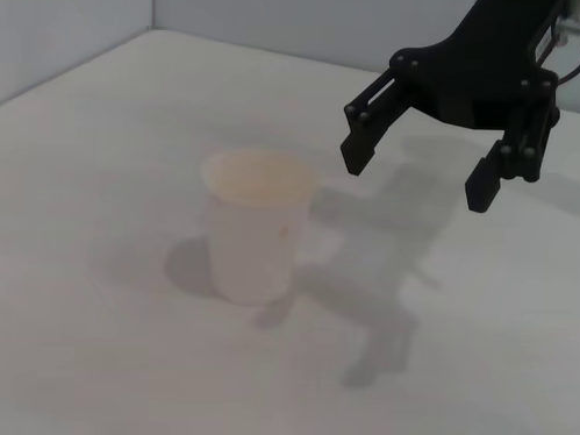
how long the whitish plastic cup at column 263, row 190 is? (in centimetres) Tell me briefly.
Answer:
close to 10 centimetres
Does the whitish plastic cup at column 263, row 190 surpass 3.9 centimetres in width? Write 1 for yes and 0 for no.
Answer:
1
